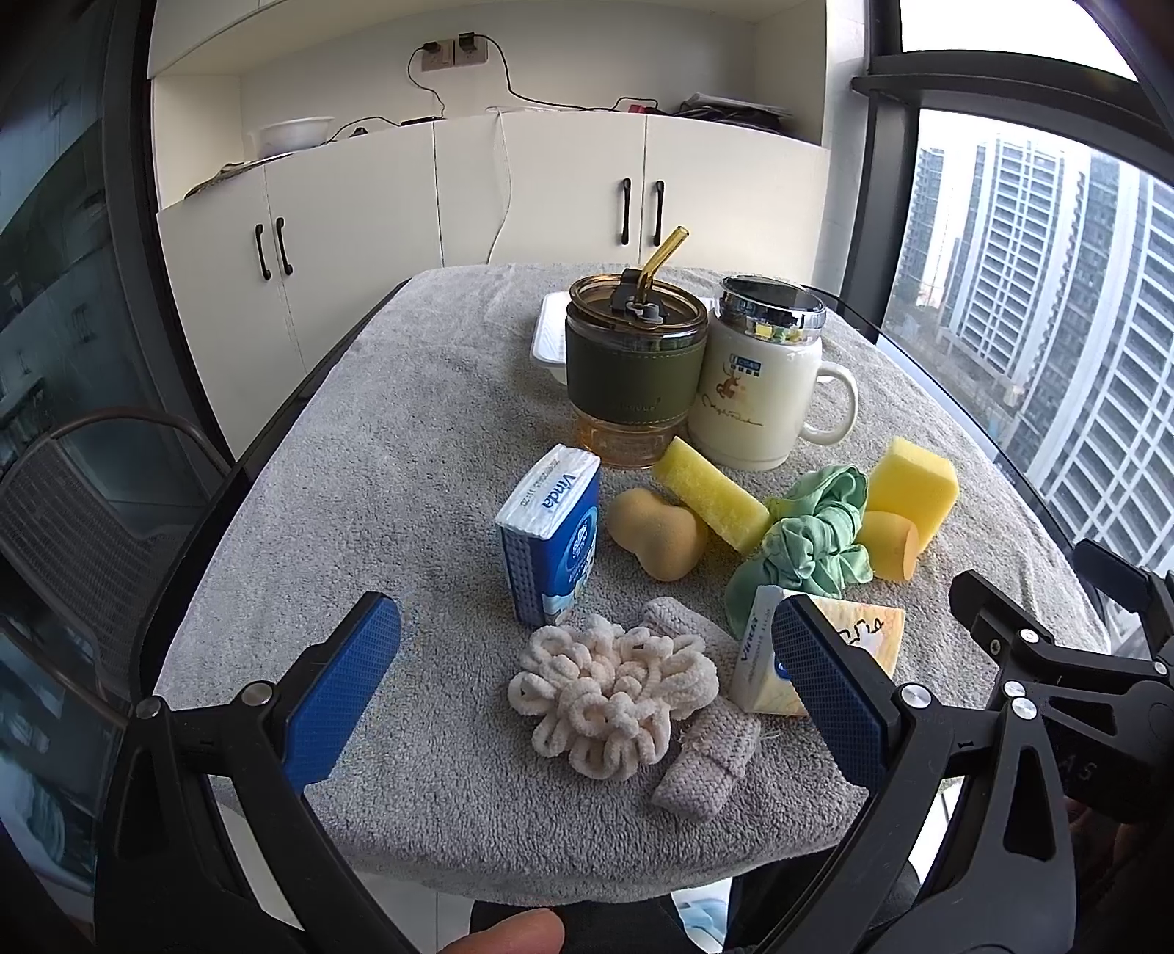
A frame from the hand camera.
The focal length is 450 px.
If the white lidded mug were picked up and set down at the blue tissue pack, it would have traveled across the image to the left.
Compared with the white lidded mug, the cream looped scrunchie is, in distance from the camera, closer.
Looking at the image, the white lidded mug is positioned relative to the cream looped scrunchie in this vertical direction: up.
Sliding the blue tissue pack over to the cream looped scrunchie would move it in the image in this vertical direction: down.
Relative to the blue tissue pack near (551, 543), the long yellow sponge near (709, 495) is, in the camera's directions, 7.4 cm to the right, 1.5 cm up and 5.1 cm forward.
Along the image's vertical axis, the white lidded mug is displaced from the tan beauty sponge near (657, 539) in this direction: up.
